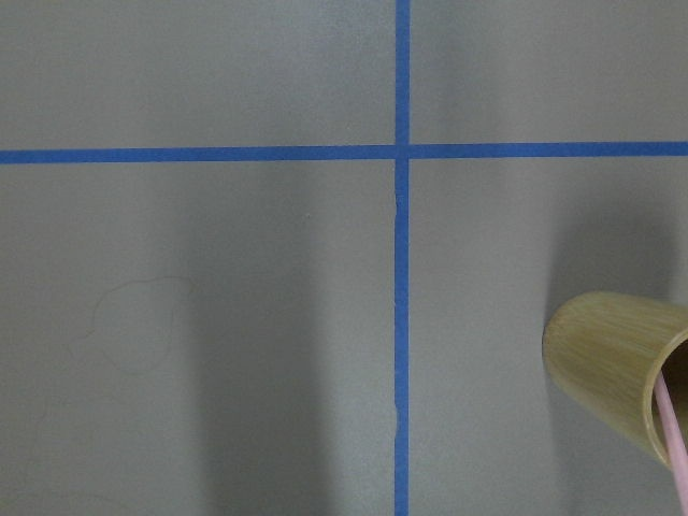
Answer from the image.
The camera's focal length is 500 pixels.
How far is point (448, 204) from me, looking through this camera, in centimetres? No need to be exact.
35 cm

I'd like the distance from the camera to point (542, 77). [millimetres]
345 mm

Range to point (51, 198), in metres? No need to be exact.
0.37 m

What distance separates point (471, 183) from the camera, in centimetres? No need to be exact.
35 cm

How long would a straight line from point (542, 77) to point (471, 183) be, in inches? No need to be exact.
3 in

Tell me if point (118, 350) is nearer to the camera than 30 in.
yep

